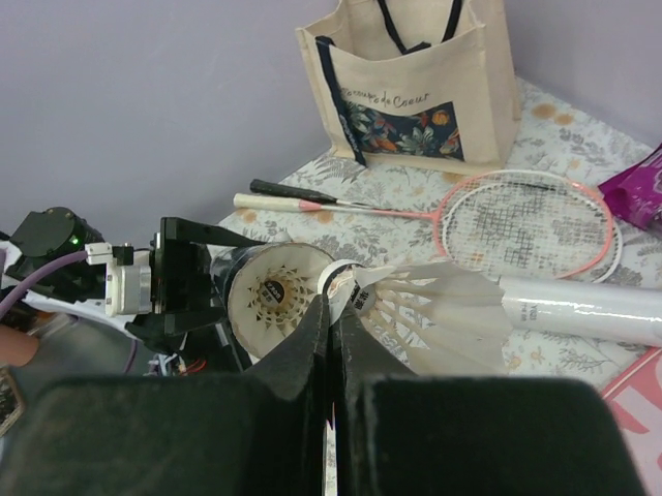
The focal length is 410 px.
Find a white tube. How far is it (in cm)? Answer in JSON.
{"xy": [610, 312], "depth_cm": 45.6}
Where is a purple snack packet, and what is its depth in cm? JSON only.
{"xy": [633, 193], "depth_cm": 52.2}
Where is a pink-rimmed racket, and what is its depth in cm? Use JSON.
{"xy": [539, 224], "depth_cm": 60.7}
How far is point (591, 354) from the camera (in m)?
0.494
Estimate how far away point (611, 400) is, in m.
0.447
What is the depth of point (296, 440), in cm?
5.1
